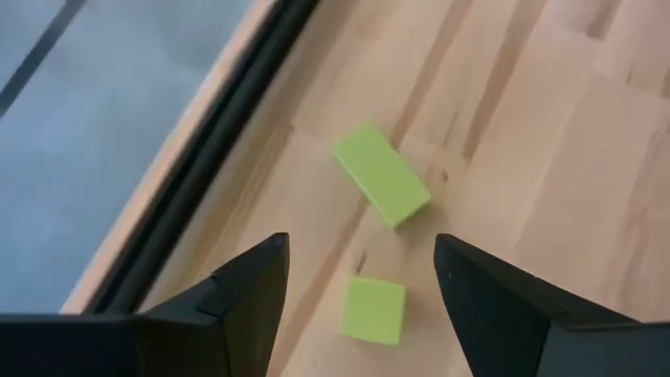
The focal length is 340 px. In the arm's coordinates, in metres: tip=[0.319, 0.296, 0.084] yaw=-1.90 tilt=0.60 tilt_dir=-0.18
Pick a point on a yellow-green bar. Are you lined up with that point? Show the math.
Yellow-green bar: pixel (381, 189)
Going straight down, the gripper lands at: (371, 261)
Gap right in the image ≈ 0.006 m
Gap up in the image ≈ 0.040 m
Image right, in the arm's axes = (cos(yaw), sin(yaw)) = (cos(-1.90), sin(-1.90)) = (-0.323, -0.946)
Image up, in the arm's axes = (-sin(yaw), cos(yaw)) = (0.946, -0.323)
Move = gap right · image right + gap up · image up = 0.006 · (-0.323, -0.946) + 0.040 · (0.946, -0.323) = (0.036, -0.019) m
New position = tip + move = (0.319, 0.296) + (0.036, -0.019) = (0.355, 0.277) m
Distance to move = √(0.036² + (-0.019)²) = 0.041 m
Lined up (within 0.02 m)? 0.041 ≥ 0.02, so no
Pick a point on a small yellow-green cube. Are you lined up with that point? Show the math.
Small yellow-green cube: pixel (374, 310)
Going straight down, the gripper lands at: (371, 261)
Gap right in the image ≈ 0.001 m
Gap up in the image ≈ -0.025 m
Image right, in the arm's axes = (cos(yaw), sin(yaw)) = (cos(-1.90), sin(-1.90)) = (-0.323, -0.946)
Image up, in the arm's axes = (-sin(yaw), cos(yaw)) = (0.946, -0.323)
Move = gap right · image right + gap up · image up = 0.001 · (-0.323, -0.946) + (-0.025) · (0.946, -0.323) = (-0.024, 0.007) m
New position = tip + move = (0.319, 0.296) + (-0.024, 0.007) = (0.295, 0.303) m
Distance to move = √((-0.024)² + 0.007²) = 0.025 m
Lined up (within 0.02 m)? 0.025 ≥ 0.02, so no
